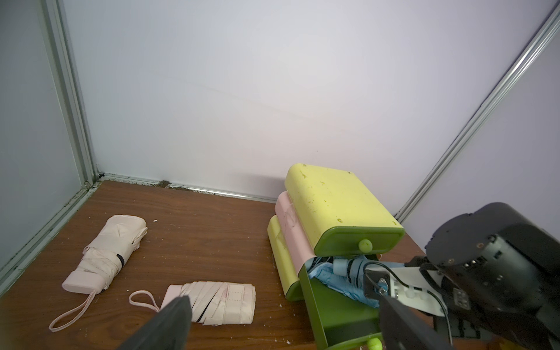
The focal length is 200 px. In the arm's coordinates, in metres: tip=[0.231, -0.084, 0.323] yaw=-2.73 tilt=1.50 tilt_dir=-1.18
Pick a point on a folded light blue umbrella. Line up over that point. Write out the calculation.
Folded light blue umbrella: at (342, 273)
Going straight down, the gripper lands: below the picture
Offset right in the picture: about 0.174 m
Offset up in the picture: about 0.179 m
Picture right, in the arm's axes = (cos(yaw), sin(yaw)) = (cos(-2.73), sin(-2.73)) = (-0.916, -0.400)
Picture up, in the arm's axes = (-sin(yaw), cos(yaw)) = (0.400, -0.916)
Move = offset right * picture right + offset up * picture up = 0.174 * (-0.916, -0.400) + 0.179 * (0.400, -0.916) = (-0.088, -0.234) m
Target = tip + move = (0.231, -0.084) + (-0.088, -0.234) = (0.143, -0.318) m
Distance to move = sqrt((-0.088)^2 + (-0.234)^2) = 0.250 m
Already lined up (within 0.02 m)? 0.250 >= 0.02, so no
